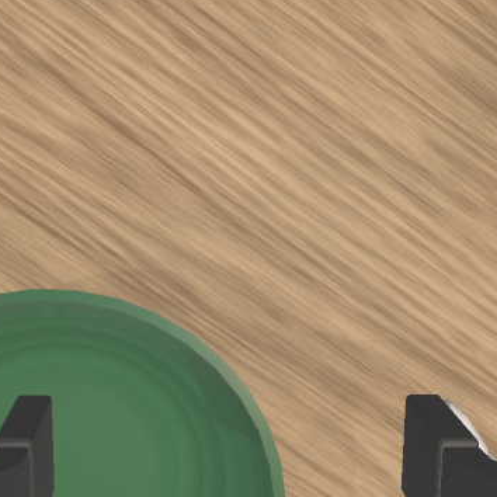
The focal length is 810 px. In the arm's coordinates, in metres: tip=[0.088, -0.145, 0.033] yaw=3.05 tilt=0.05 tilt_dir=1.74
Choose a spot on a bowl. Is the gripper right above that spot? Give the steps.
Bowl: at (98, 379)
Spot straight below the gripper: (218, 379)
Offset right in the picture ≈ -0.032 m
Offset up in the picture ≈ -0.007 m
Picture right, in the arm's axes = (cos(yaw), sin(yaw)) = (cos(3.05), sin(3.05)) = (-0.996, 0.091)
Picture up, in the arm's axes = (-sin(yaw), cos(yaw)) = (-0.091, -0.996)
Move = offset right * picture right + offset up * picture up = -0.032 * (-0.996, 0.091) + (-0.007) * (-0.091, -0.996) = (0.033, 0.004) m
New position = tip + move = (0.088, -0.145) + (0.033, 0.004) = (0.121, -0.141) m
Distance to move = sqrt(0.033^2 + 0.004^2) = 0.033 m
Lined up (within 0.02 m)? 0.033 >= 0.02, so no
